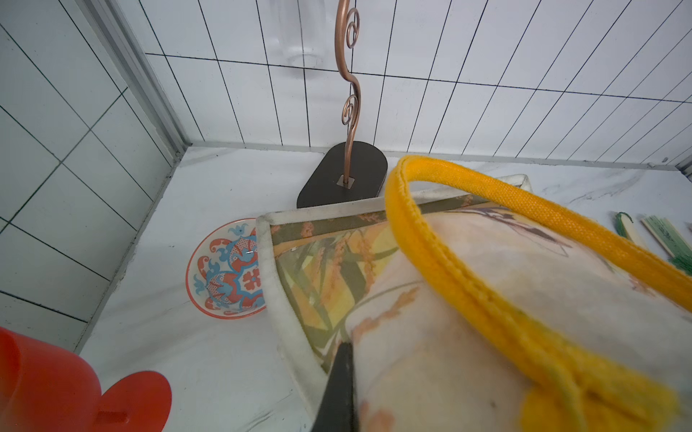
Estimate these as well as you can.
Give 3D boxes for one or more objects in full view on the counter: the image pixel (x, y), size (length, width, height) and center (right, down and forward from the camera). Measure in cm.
patterned plate: [223, 280]; [10.9, 7.2, 4.9]; [-14.5, 6.8, 30.9] cm

